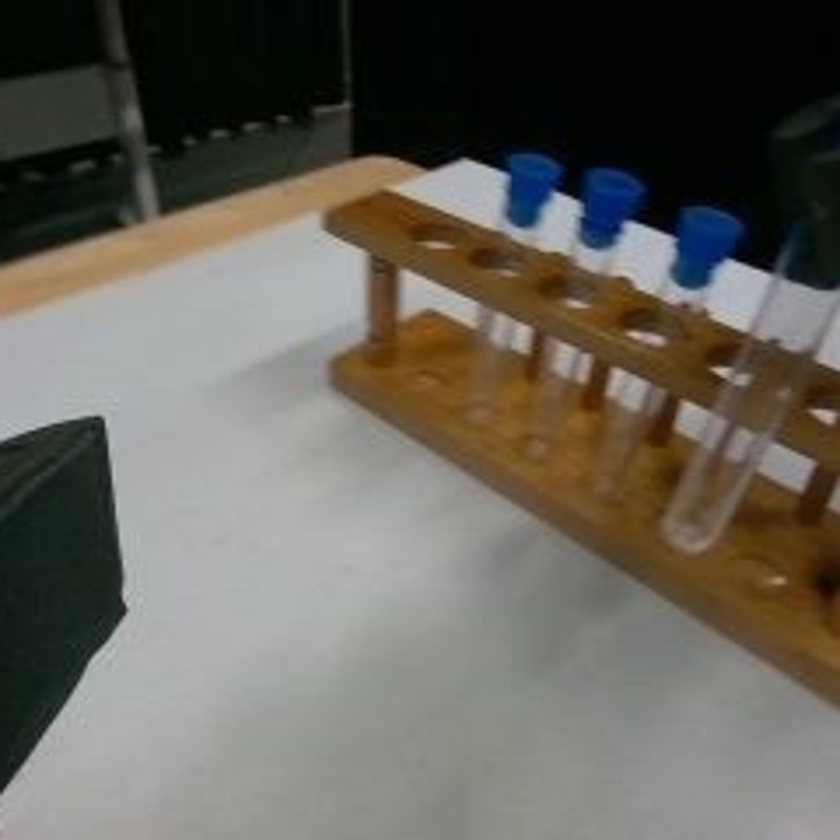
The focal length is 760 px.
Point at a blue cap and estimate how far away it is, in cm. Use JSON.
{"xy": [708, 236], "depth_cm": 21.2}
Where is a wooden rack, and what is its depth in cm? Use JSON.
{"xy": [761, 586], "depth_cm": 25.0}
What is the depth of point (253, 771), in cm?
21.0
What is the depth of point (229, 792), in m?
0.205
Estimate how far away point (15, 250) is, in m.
1.763
